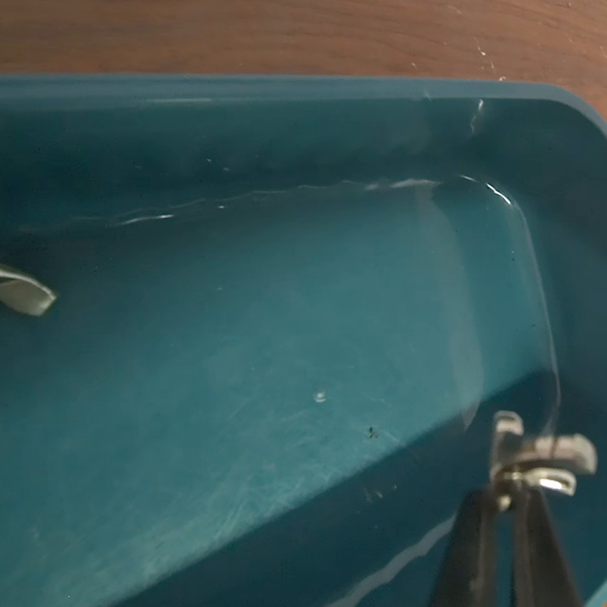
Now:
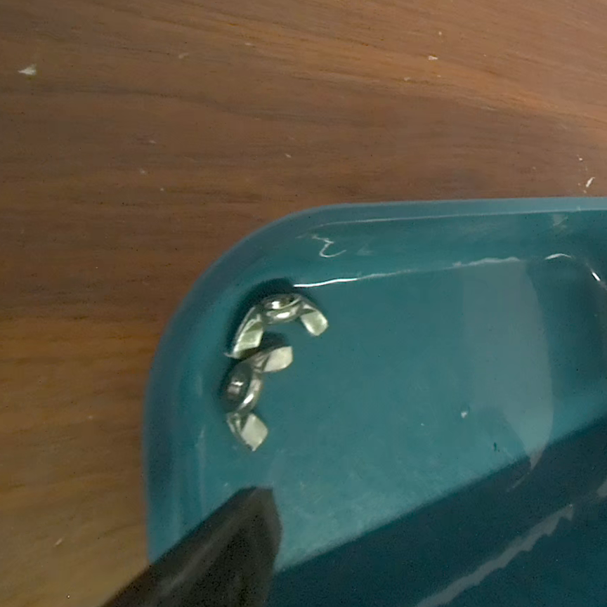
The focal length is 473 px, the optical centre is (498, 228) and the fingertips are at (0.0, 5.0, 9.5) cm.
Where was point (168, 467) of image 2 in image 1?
out of view
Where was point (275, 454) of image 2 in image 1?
out of view
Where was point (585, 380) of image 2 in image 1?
[500, 332]
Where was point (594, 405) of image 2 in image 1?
[513, 360]
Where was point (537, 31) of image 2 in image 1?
out of view
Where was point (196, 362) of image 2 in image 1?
out of view
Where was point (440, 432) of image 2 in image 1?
[281, 425]
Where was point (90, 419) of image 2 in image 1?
out of view
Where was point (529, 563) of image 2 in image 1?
[423, 570]
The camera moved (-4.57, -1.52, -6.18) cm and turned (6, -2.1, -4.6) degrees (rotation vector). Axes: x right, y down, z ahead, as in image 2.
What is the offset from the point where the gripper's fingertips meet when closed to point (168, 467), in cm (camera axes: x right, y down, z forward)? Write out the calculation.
Same point in image 1: out of view, so can't triangulate
Estimated depth ~ 12.2 cm
Right of the camera ~ -8.5 cm
Down from the camera ~ 5.7 cm
Offset = (right, down, depth) - fingertips = (-8.5, 5.7, 12.2) - (0.0, 5.0, 9.5) = (-8.5, 0.7, 2.7) cm
Between the fingers? no
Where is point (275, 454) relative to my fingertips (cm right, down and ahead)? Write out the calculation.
Same point in image 1: out of view, so can't triangulate
Estimated depth ~ 17.1 cm
Right of the camera ~ -8.1 cm
Down from the camera ~ 7.6 cm
Offset = (right, down, depth) - fingertips = (-8.1, 7.6, 17.1) - (0.0, 5.0, 9.5) = (-8.1, 2.6, 7.6) cm
Between the fingers? no
